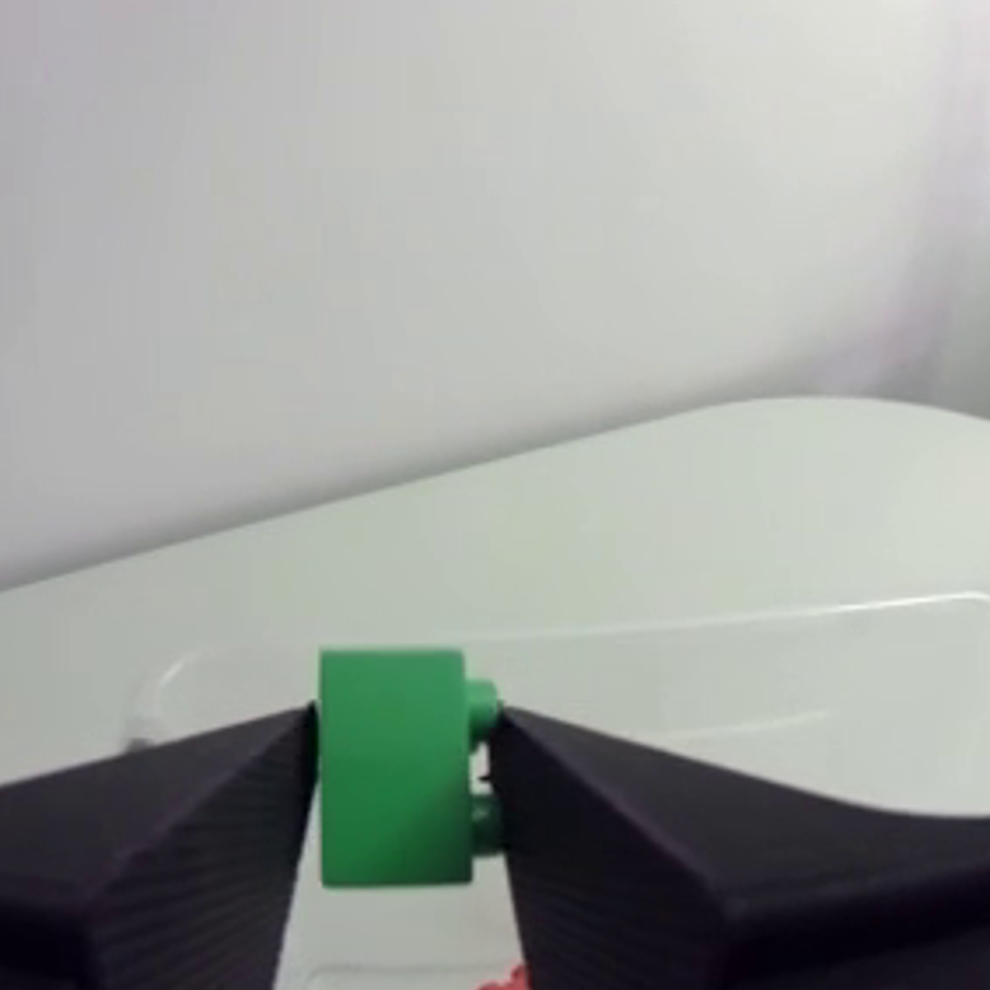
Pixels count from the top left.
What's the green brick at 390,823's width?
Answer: 20 mm.
